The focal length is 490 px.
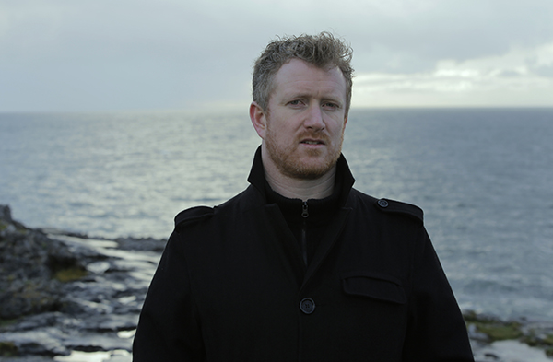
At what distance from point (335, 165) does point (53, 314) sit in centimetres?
1013

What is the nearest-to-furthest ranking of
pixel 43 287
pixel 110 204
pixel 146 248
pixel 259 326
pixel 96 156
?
pixel 259 326
pixel 43 287
pixel 146 248
pixel 110 204
pixel 96 156

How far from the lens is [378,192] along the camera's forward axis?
135 feet

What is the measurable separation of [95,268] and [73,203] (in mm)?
24141

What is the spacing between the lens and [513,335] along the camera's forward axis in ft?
44.3

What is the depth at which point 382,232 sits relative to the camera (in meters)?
2.93

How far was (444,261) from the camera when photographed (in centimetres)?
2514

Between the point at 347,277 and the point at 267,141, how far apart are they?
3.04 ft

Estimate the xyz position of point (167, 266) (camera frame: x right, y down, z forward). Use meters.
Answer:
(-0.63, 0.49, 2.80)

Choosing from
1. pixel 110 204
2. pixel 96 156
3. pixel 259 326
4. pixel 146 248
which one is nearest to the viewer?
pixel 259 326

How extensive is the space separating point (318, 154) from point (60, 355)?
27.8ft

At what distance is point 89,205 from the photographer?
121 ft

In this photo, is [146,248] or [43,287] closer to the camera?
[43,287]

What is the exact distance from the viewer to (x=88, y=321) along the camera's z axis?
11.1 m

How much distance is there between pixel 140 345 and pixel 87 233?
2446 centimetres

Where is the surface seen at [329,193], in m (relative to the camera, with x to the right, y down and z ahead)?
(0.32, 0.08, 2.98)

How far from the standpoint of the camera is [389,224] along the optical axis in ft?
9.77

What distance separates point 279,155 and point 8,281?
36.1 feet

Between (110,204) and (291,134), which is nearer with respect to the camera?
(291,134)

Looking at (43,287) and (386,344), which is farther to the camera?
(43,287)

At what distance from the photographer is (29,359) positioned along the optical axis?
8.87 meters

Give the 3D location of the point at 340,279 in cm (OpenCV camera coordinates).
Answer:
(36, 55, 273)

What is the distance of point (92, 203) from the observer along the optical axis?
1492 inches
